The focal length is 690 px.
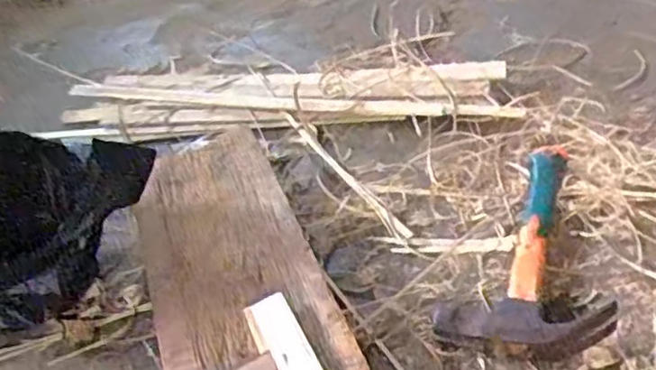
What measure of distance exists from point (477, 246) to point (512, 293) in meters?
0.071

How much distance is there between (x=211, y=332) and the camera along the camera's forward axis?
1.377 ft

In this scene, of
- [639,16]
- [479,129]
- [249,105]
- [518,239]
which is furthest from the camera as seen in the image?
[639,16]

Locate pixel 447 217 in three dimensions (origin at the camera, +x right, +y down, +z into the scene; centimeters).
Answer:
(9.4, 2.6, 54.4)

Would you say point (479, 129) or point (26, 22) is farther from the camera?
point (26, 22)

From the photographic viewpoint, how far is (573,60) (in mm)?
725

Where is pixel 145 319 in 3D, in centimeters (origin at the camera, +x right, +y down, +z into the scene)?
(-13.1, 9.7, 49.5)

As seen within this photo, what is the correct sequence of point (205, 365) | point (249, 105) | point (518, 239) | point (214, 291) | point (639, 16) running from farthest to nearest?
point (639, 16) → point (249, 105) → point (518, 239) → point (214, 291) → point (205, 365)

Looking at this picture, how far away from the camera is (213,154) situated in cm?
57.2

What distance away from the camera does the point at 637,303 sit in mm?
456

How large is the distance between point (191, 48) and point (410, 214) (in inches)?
16.81

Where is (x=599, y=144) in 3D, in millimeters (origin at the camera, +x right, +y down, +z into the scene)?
(227, -33, 575)

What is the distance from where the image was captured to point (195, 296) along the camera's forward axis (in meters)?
0.443

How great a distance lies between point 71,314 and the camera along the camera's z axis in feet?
1.645

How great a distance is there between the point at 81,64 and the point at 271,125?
1.064 feet

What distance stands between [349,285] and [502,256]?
0.376 feet

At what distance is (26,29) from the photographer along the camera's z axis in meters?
0.864

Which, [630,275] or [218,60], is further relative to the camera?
[218,60]

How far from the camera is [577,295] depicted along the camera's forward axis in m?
0.467

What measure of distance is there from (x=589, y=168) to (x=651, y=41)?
0.929 feet

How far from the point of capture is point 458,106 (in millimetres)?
644

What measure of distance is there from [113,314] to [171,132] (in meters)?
0.243

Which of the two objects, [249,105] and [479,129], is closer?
[479,129]
